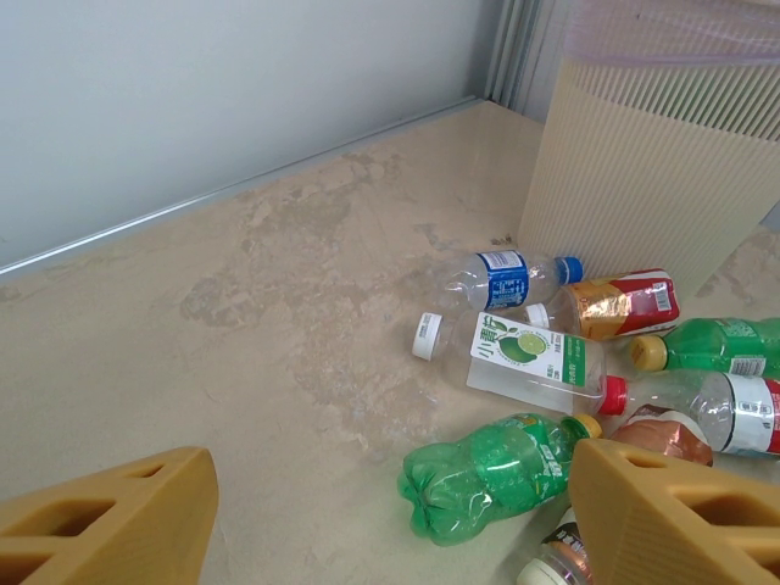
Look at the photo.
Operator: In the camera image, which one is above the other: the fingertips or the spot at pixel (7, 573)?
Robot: In the camera image, the fingertips are above the spot at pixel (7, 573).
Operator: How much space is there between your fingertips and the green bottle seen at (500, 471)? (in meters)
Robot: roughly 0.234m
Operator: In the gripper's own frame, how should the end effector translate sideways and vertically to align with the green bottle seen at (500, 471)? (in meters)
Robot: The gripper should go 0.071m right and 0.164m down.
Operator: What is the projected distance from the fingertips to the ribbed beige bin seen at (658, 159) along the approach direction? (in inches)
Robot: Still 12.8in.
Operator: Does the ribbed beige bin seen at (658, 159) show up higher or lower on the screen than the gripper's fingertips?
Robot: In the image, the ribbed beige bin seen at (658, 159) appears higher than the gripper's fingertips.
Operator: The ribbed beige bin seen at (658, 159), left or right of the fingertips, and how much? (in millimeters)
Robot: Close to 220mm right.
